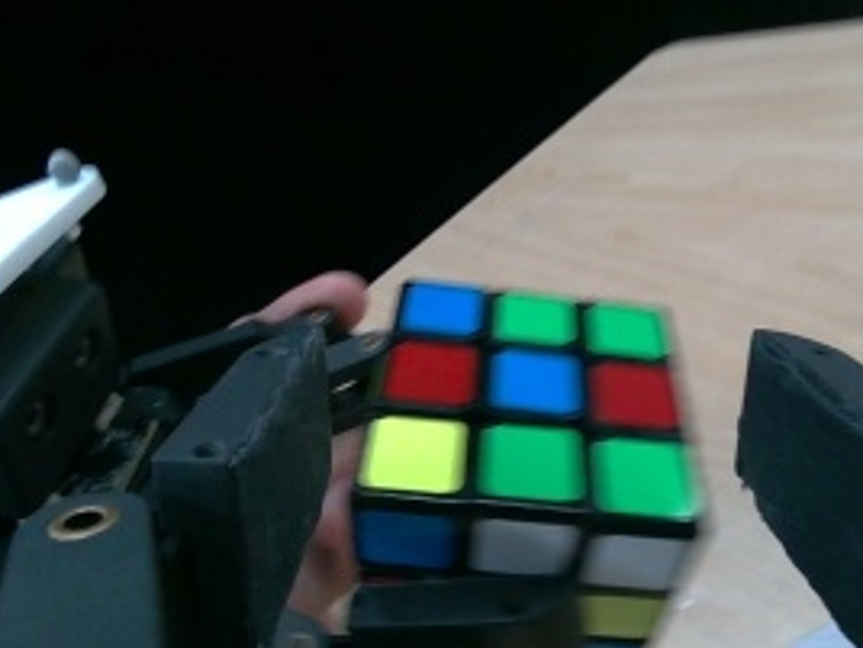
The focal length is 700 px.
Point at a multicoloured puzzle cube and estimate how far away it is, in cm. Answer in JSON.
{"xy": [529, 475], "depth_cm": 11.1}
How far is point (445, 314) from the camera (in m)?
0.137
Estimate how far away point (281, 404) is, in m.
0.080
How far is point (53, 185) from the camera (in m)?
0.136
